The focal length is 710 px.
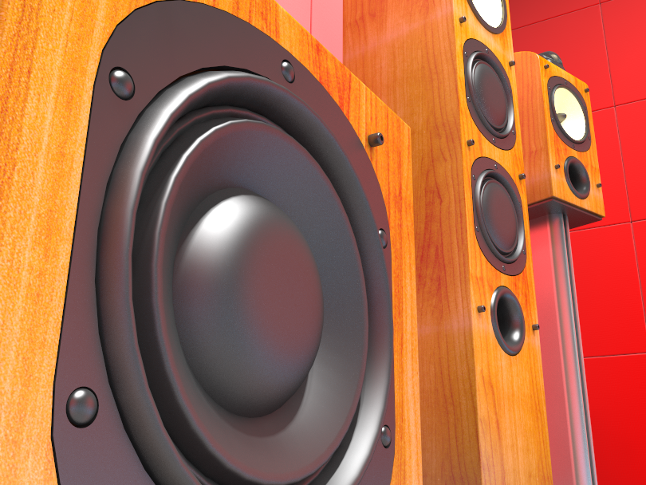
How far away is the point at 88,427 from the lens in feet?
0.86

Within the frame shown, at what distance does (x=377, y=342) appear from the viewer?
1.54 feet

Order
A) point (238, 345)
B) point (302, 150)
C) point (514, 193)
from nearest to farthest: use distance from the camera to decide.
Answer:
point (238, 345) → point (302, 150) → point (514, 193)

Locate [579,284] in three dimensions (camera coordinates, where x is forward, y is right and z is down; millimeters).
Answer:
(2715, 994, 162)

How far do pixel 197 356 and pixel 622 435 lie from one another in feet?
8.24

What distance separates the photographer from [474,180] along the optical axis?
103cm

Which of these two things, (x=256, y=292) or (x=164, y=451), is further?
(x=256, y=292)

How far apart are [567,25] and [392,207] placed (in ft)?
9.39

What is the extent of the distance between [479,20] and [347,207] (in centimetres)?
80

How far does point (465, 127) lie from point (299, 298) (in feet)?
2.35

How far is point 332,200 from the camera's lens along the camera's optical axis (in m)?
0.45

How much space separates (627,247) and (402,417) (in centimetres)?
244

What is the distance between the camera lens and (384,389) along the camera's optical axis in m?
0.45

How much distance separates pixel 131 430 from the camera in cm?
28

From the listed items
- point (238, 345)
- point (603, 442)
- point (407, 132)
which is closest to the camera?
point (238, 345)

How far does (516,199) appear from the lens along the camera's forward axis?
1.11m

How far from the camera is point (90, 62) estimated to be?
29 centimetres

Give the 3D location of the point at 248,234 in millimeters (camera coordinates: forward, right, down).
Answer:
(363, -38, -4)

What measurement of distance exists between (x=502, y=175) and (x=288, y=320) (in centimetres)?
79

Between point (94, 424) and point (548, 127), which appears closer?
point (94, 424)

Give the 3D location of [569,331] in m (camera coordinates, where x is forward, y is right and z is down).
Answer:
(1.48, 0.52, 0.19)

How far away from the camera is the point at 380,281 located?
48 cm
